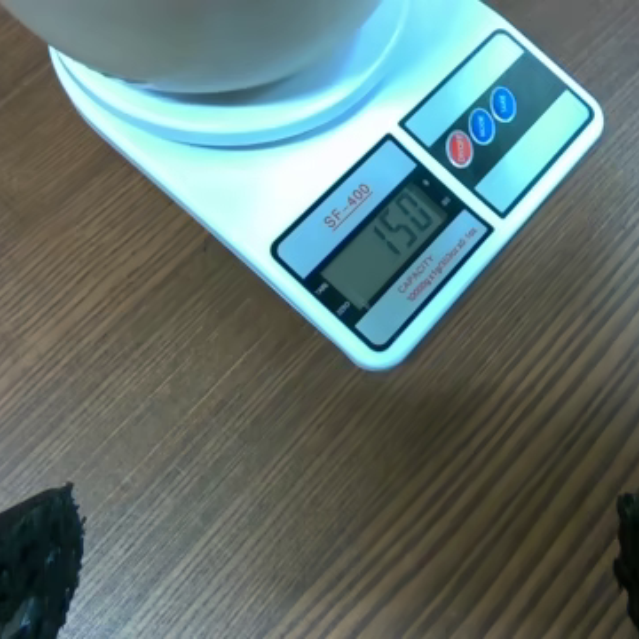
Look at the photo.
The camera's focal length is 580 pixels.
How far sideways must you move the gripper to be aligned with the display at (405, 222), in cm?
Right: 1.6 cm.
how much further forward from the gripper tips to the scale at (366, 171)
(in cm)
15.0 cm.
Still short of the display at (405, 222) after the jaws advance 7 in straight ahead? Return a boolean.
False
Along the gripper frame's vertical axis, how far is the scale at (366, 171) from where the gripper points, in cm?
Up: 2.7 cm.
